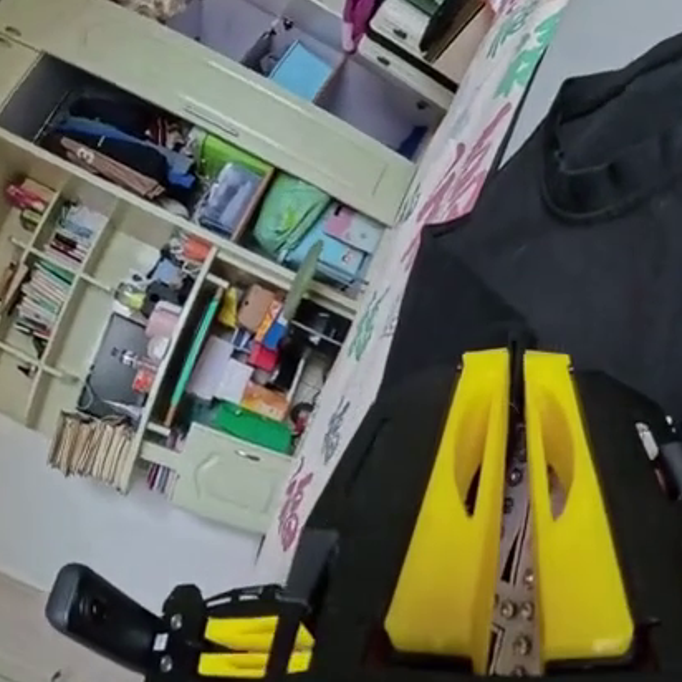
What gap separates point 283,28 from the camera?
9.398 feet

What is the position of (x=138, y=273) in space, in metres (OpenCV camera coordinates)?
(-1.393, -0.446, 3.165)

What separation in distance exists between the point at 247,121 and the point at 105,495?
8.187 ft

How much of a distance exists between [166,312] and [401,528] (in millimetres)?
2827

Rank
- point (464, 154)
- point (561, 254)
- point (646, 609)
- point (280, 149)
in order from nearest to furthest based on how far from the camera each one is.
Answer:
point (646, 609) → point (561, 254) → point (464, 154) → point (280, 149)

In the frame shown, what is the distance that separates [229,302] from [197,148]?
0.957 meters

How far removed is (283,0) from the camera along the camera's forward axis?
8.515 ft

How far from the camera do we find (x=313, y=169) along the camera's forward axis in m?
2.813

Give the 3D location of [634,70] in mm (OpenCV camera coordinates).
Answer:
(185, -196, 251)

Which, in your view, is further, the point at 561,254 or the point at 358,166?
the point at 358,166

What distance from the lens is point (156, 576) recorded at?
306.9cm

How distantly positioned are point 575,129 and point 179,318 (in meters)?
2.627

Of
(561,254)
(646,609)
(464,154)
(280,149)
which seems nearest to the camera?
(646,609)

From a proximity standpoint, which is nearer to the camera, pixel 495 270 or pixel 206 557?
pixel 495 270

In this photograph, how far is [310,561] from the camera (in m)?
0.074

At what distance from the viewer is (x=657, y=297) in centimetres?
16.6

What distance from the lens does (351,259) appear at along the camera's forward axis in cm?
301.7

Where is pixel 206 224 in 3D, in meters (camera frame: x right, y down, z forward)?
(-0.819, -0.671, 2.789)

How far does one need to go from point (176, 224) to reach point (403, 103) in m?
1.731

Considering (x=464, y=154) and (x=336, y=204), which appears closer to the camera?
(x=464, y=154)

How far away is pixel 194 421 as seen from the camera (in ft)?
9.469

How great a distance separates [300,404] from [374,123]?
80.38 inches

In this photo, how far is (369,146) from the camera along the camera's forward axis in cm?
291.7
